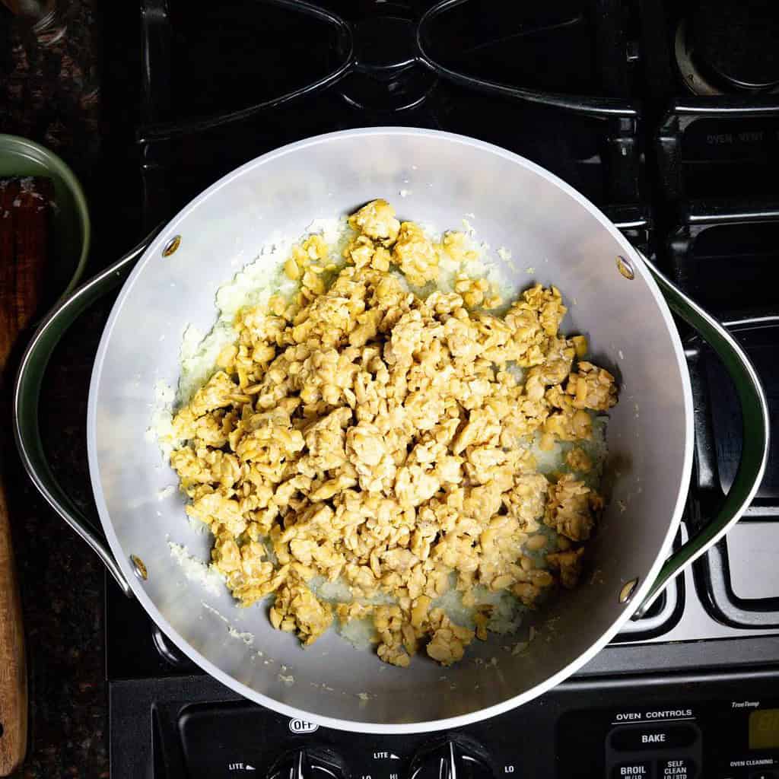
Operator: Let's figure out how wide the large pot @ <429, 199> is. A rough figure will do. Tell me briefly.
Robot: Just about 29cm.
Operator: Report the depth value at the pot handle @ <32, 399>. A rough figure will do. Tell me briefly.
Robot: It's about 54cm away.
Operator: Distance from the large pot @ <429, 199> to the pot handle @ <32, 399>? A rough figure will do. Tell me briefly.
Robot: Best guess: 22cm.
